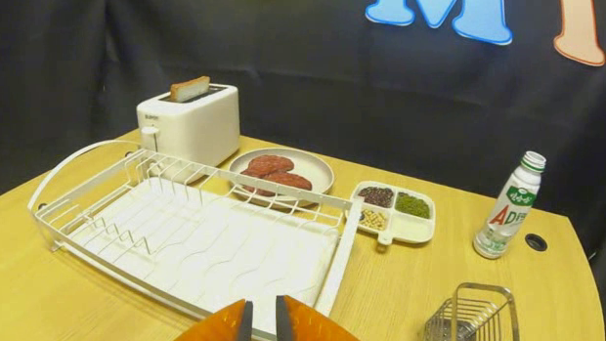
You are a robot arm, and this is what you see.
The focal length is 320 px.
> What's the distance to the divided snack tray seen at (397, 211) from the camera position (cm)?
54.0 centimeters
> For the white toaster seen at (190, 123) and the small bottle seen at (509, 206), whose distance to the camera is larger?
the white toaster
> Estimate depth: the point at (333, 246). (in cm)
43.1 centimeters
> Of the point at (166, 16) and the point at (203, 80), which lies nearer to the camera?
the point at (203, 80)
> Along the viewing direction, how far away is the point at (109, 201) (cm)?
47.6 centimeters
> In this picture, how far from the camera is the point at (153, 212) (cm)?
45.3 centimeters
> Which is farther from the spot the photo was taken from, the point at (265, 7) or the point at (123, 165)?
the point at (265, 7)
